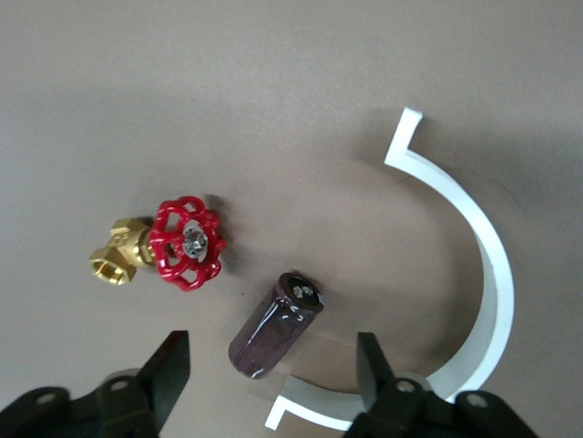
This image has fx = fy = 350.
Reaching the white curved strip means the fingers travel 10.6 centimetres right, 3.6 centimetres up and 1.3 centimetres forward.
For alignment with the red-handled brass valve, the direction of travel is left.
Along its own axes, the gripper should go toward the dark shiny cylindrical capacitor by 0.1 centimetres right and 0.5 centimetres up.
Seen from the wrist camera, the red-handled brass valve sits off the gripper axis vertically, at 5.0 centimetres up.
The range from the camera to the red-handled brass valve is 17.3 centimetres.
